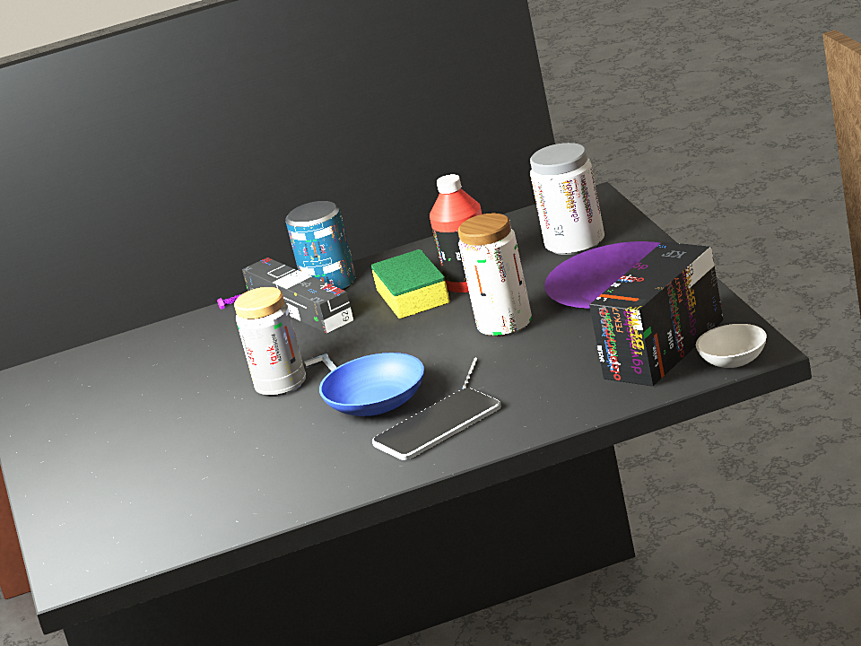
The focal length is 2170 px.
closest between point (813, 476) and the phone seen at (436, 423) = the phone seen at (436, 423)
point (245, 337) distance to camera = 8.7 ft
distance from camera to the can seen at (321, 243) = 9.4 ft
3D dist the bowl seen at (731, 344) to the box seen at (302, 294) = 2.0 ft
